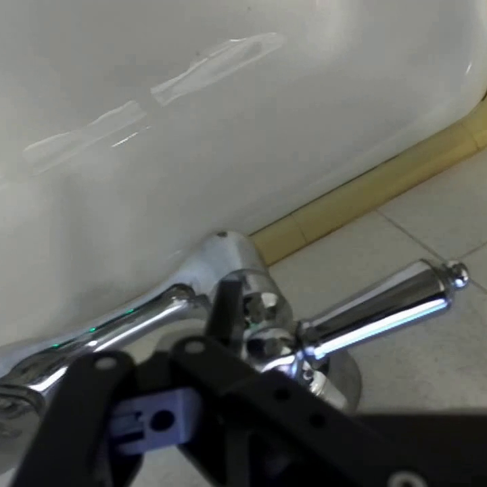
> Teleop here, how wide is the handle at <410, 296> so I can set the jaws?
1.6 cm
> The handle at <410, 296>, length end to end?
6.3 cm
